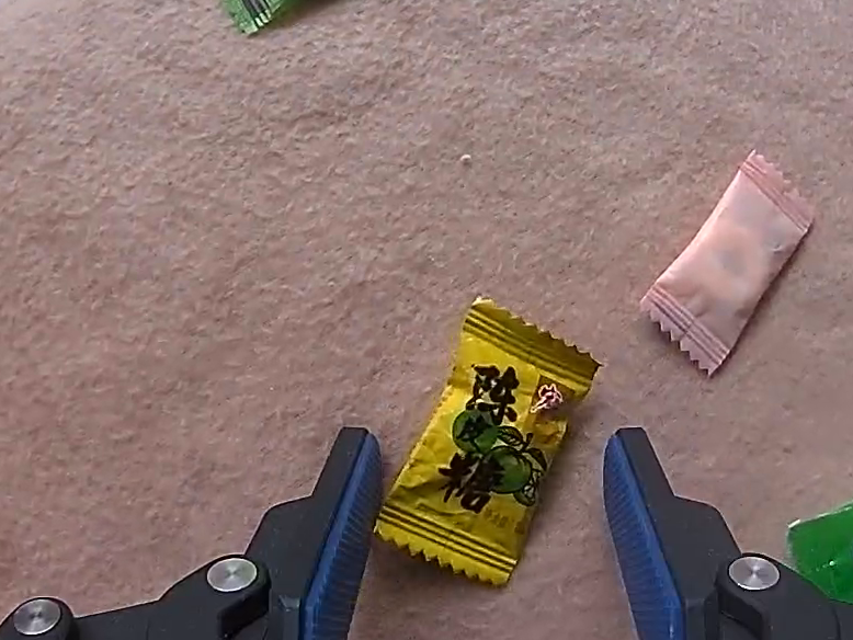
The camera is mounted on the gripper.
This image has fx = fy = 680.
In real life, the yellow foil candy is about 4.8 cm long.
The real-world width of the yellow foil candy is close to 2.3 cm.
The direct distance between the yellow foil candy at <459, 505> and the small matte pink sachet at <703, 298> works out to 6.5 cm.
